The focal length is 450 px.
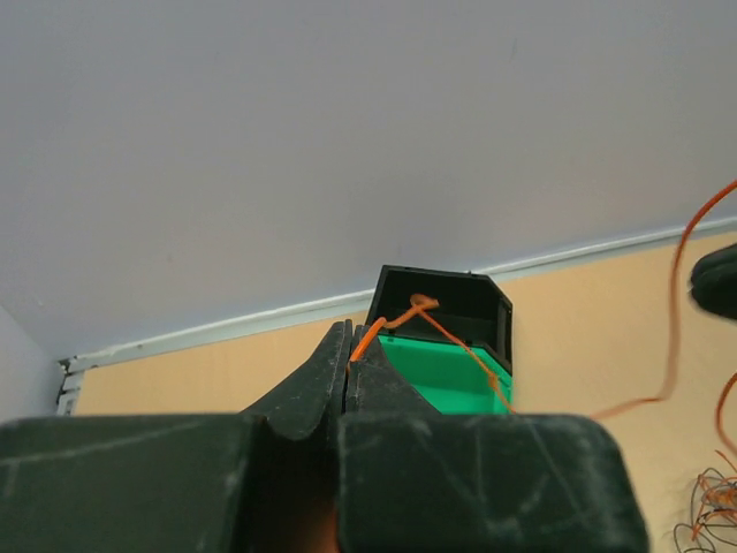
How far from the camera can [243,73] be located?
0.433m

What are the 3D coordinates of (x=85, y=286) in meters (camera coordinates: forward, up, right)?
(0.565, -0.004, -0.362)

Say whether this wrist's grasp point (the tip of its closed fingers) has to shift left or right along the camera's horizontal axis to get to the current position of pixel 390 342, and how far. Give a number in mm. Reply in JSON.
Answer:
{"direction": "right", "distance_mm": 28}

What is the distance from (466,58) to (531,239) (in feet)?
1.034

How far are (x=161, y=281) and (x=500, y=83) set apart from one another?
1.583 ft

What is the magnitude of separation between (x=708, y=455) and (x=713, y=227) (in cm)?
44.1

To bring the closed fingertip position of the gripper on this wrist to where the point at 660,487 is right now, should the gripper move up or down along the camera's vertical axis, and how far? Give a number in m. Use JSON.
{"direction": "down", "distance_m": 0.198}

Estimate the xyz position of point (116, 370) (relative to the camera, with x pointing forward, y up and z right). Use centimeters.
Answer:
(60.6, -11.9, -34.6)

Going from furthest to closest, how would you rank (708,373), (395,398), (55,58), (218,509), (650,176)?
(650,176), (708,373), (55,58), (395,398), (218,509)

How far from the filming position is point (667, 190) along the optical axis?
0.687 m

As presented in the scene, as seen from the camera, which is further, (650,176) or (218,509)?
(650,176)

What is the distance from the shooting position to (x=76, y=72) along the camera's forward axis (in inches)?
15.74

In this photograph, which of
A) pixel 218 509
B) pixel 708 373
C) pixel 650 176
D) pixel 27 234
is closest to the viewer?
pixel 218 509

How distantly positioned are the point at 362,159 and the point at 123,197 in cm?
27.0

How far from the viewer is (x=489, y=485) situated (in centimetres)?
3.1

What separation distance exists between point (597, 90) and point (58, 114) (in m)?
0.583

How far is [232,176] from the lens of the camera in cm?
50.7

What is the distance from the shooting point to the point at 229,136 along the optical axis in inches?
18.67

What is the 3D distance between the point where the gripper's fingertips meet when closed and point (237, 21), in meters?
0.374

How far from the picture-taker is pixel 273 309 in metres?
0.668

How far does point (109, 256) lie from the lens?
0.544m

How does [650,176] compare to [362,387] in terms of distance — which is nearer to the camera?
[362,387]

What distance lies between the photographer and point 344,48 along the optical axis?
43.8 cm

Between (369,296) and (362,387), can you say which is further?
(369,296)

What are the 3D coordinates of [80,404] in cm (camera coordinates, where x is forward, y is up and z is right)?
(57.2, -15.7, -37.4)

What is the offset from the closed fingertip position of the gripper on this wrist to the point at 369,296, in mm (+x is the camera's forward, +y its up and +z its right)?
(529, -4, 2)

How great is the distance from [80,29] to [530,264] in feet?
2.057
